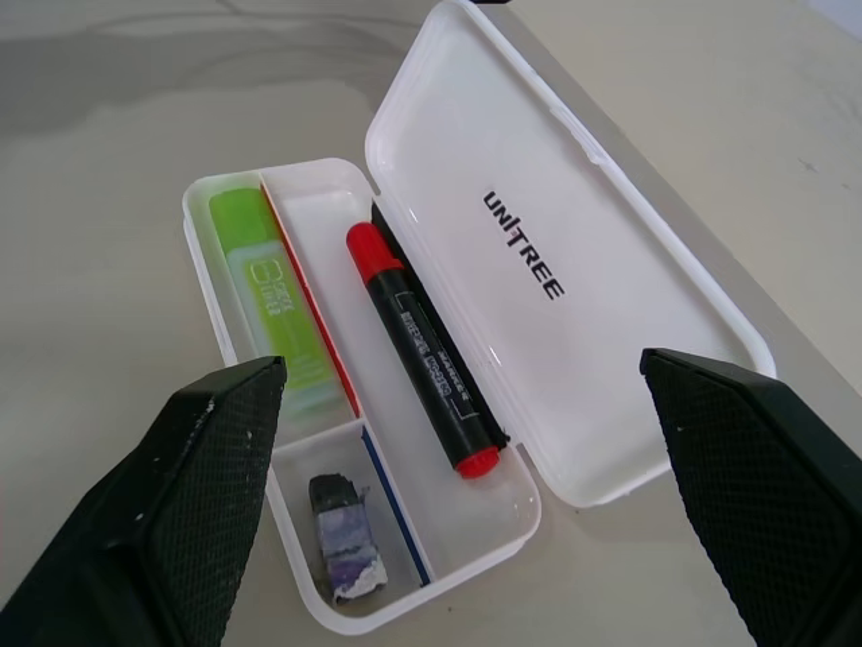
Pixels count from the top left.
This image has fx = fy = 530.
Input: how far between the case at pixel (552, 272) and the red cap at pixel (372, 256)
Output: 0.083 m.
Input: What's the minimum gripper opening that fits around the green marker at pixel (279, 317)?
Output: 0.027 m.
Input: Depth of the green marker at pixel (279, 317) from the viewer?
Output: 0.226 m.
